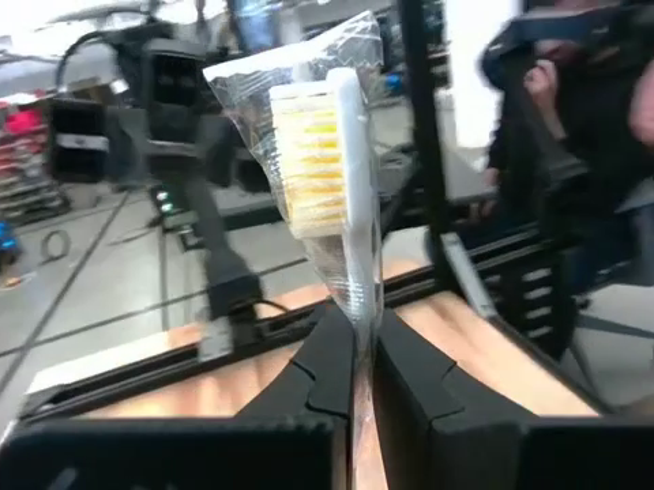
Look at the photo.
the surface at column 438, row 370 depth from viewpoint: 7.2 cm
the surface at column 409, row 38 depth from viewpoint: 62.9 cm
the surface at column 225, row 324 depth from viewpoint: 71.1 cm
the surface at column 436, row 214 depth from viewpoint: 74.9 cm
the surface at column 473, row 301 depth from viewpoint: 73.0 cm
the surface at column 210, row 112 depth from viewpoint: 38.0 cm
